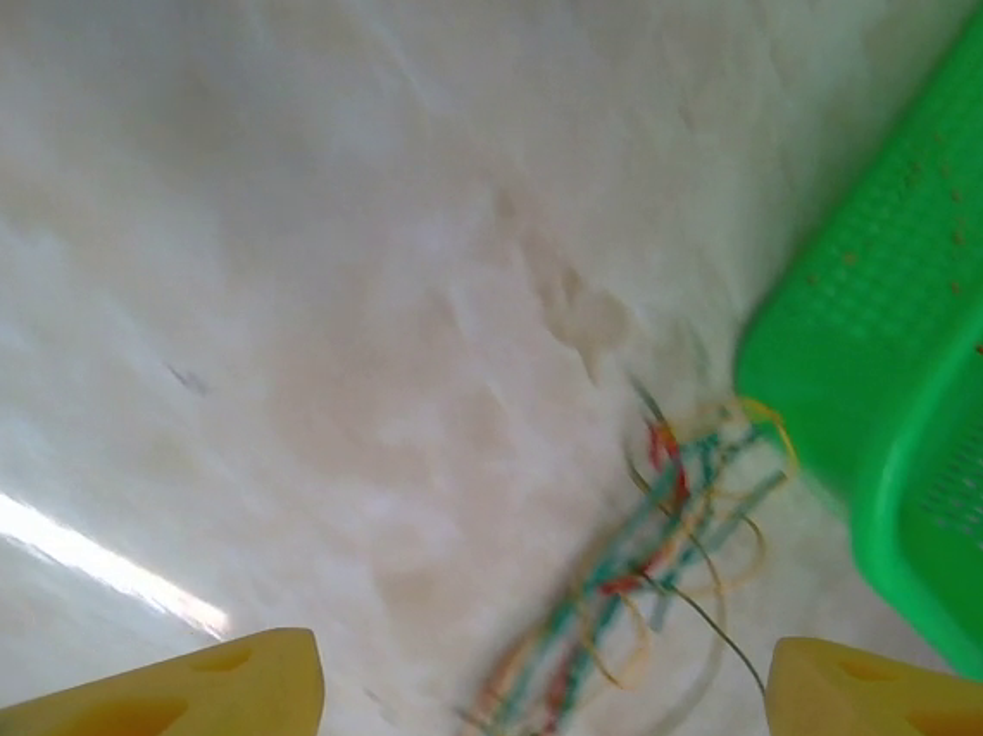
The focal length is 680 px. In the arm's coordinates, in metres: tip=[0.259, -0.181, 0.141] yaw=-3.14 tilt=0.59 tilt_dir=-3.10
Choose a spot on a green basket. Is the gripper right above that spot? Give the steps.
Green basket: pixel (959, 455)
Going straight down, the gripper lands at: (291, 379)
Gap right in the image ~ 0.361 m
Gap up in the image ~ -0.115 m
Image right, in the arm's axes = (cos(yaw), sin(yaw)) = (cos(-3.14), sin(-3.14)) = (-1.000, -0.002)
Image up, in the arm's axes = (-sin(yaw), cos(yaw)) = (0.002, -1.000)
Move = gap right * image right + gap up * image up = 0.361 * (-1.000, -0.002) + (-0.115) * (0.002, -1.000) = (-0.361, 0.114) m
New position = tip + move = (0.259, -0.181) + (-0.361, 0.114) = (-0.102, -0.067) m
Length of the move = sqrt((-0.361)**2 + 0.114**2) = 0.379 m
Lined up (within 0.02 m)? 0.379 >= 0.02, so no
